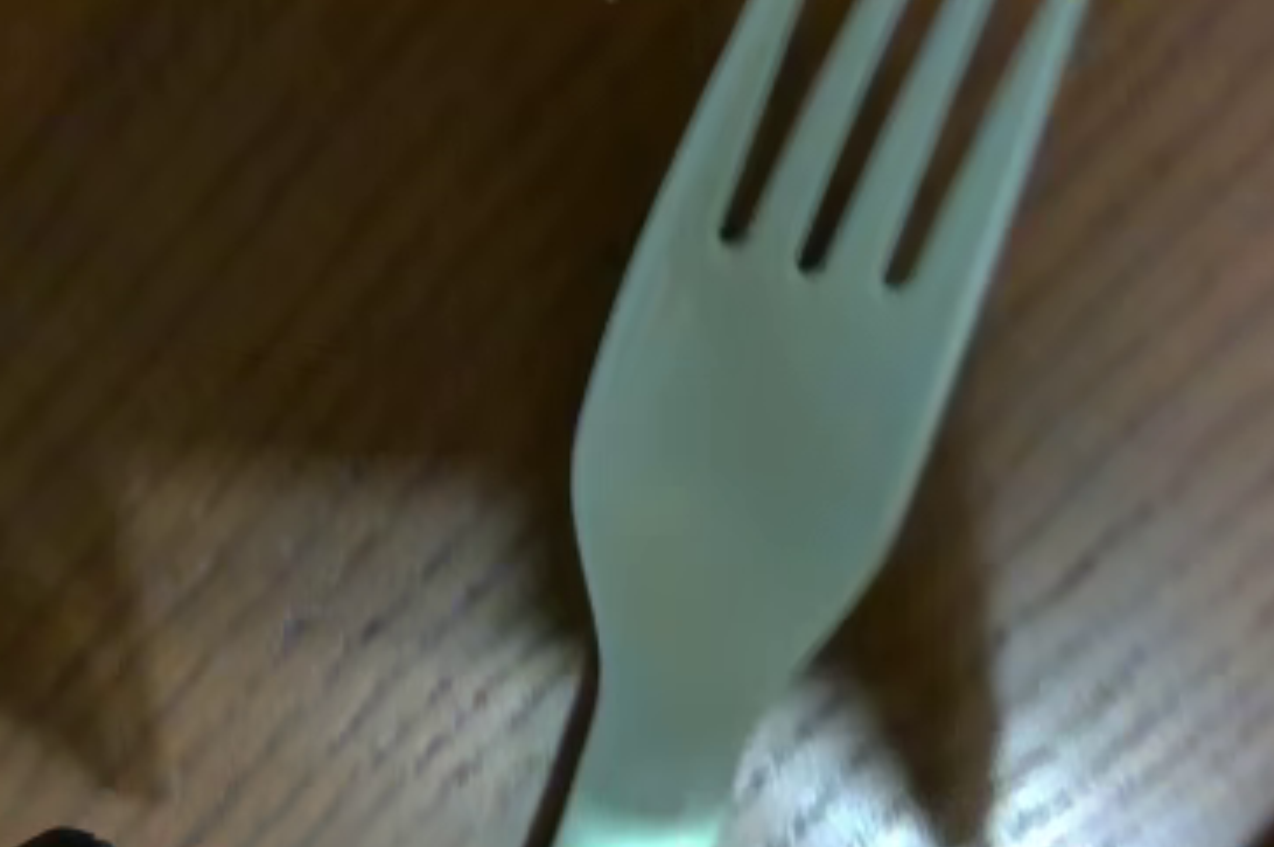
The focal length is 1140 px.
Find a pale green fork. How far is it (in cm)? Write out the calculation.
Position in the image: (778, 369)
Edge pixels: (576, 480), (866, 582)
Size in the image = sqrt((866 - 576)^2 + (582 - 480)^2) = 307 px
True size: about 2.6 cm
Depth = focal length * true size / size in the image = 1140 * 2.6 / 307 = 9.7 cm
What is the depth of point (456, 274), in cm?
8.8
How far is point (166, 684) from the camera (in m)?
0.103
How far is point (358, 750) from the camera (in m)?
0.104
